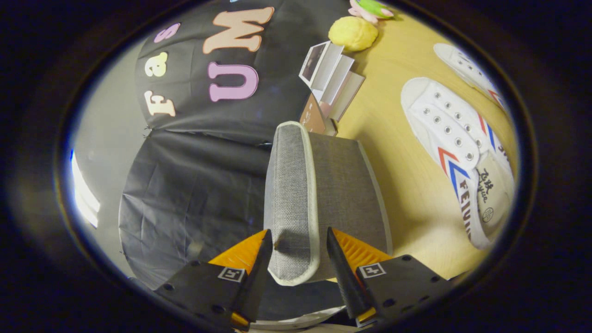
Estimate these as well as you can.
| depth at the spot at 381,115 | 25.3 centimetres |
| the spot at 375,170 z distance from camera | 26.5 centimetres |
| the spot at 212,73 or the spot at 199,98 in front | the spot at 212,73 |
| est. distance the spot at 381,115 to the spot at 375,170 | 13.0 centimetres |
